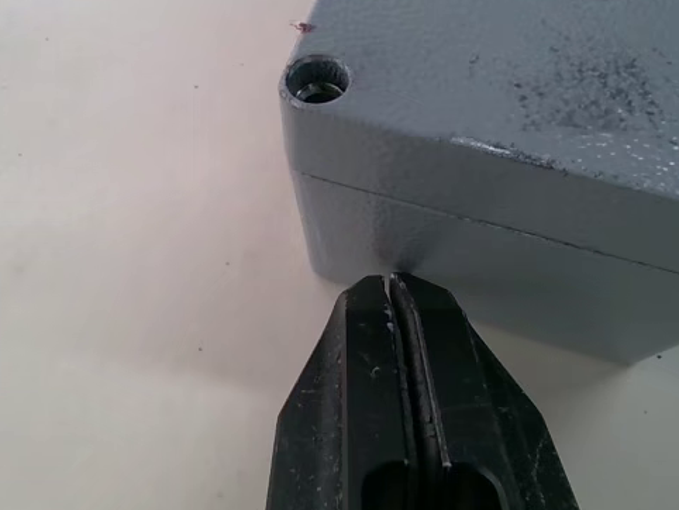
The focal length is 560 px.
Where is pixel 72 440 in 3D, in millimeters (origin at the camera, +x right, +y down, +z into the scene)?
(-46, 32, 94)

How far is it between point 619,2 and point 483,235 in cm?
3.4

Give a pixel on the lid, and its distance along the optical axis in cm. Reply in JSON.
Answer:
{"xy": [616, 68], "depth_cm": 6.4}

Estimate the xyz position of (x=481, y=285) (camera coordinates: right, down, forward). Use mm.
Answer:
(21, 4, 82)

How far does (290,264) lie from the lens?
10.7cm

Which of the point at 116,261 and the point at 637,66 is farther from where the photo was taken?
the point at 116,261

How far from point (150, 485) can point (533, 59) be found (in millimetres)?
85

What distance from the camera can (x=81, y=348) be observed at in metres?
0.100

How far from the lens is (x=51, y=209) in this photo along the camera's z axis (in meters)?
0.112

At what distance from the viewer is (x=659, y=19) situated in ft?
0.221

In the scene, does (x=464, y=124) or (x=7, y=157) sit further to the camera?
(x=7, y=157)

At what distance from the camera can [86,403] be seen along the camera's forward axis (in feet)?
0.315

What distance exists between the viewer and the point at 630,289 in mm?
73

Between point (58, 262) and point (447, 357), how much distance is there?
7.8cm

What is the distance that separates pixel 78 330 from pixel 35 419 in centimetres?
1.7

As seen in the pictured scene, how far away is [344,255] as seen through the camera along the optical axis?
0.089 meters

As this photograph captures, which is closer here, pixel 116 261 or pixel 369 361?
pixel 369 361

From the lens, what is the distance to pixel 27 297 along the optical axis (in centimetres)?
10.4
